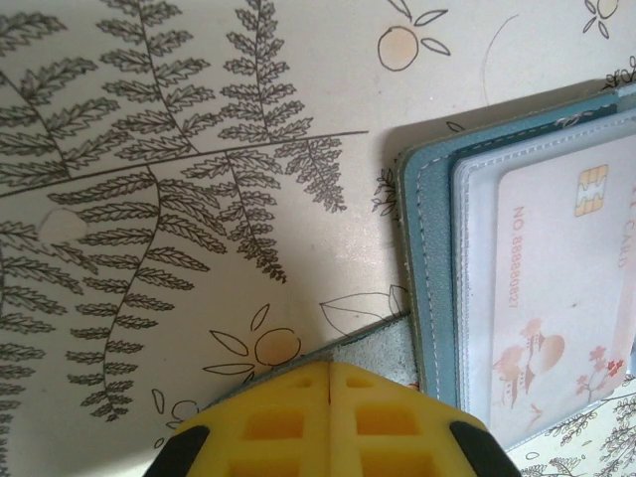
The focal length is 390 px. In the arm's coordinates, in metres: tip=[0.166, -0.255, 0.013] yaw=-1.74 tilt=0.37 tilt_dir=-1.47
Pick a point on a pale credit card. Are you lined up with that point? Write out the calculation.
Pale credit card: pixel (563, 320)
Where the gripper would land: (326, 376)
Error right in the picture ≈ 0.066 m
Error up in the picture ≈ 0.005 m
Picture right, in the arm's axes = (cos(yaw), sin(yaw)) = (cos(-1.74), sin(-1.74)) = (-0.168, -0.986)
Picture up, in the arm's axes = (-sin(yaw), cos(yaw)) = (0.986, -0.168)
Move = error right × picture right + error up × picture up = 0.066 × (-0.168, -0.986) + 0.005 × (0.986, -0.168) = (-0.006, -0.066) m
Target = tip + move = (0.166, -0.255) + (-0.006, -0.066) = (0.160, -0.321) m
Distance to move = √((-0.006)² + (-0.066)²) = 0.066 m
Lined up (within 0.02 m)? 0.066 ≥ 0.02, so no
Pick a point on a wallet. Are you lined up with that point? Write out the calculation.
Wallet: pixel (518, 206)
Where the gripper would land: (326, 376)
Error right in the picture ≈ 0.043 m
Error up in the picture ≈ 0.041 m
Picture right, in the arm's axes = (cos(yaw), sin(yaw)) = (cos(-1.74), sin(-1.74)) = (-0.168, -0.986)
Picture up, in the arm's axes = (-sin(yaw), cos(yaw)) = (0.986, -0.168)
Move = error right × picture right + error up × picture up = 0.043 × (-0.168, -0.986) + 0.041 × (0.986, -0.168) = (0.033, -0.049) m
Target = tip + move = (0.166, -0.255) + (0.033, -0.049) = (0.199, -0.304) m
Distance to move = √(0.033² + (-0.049)²) = 0.059 m
Lined up (within 0.02 m)? 0.059 ≥ 0.02, so no
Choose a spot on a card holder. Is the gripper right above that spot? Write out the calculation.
Card holder: pixel (433, 198)
Where the gripper would land: (326, 376)
Error right in the picture ≈ 0.022 m
Error up in the picture ≈ 0.044 m
Picture right, in the arm's axes = (cos(yaw), sin(yaw)) = (cos(-1.74), sin(-1.74)) = (-0.168, -0.986)
Picture up, in the arm's axes = (-sin(yaw), cos(yaw)) = (0.986, -0.168)
Move = error right × picture right + error up × picture up = 0.022 × (-0.168, -0.986) + 0.044 × (0.986, -0.168) = (0.040, -0.029) m
Target = tip + move = (0.166, -0.255) + (0.040, -0.029) = (0.206, -0.284) m
Distance to move = √(0.040² + (-0.029)²) = 0.049 m
Lined up (within 0.02 m)? 0.049 ≥ 0.02, so no
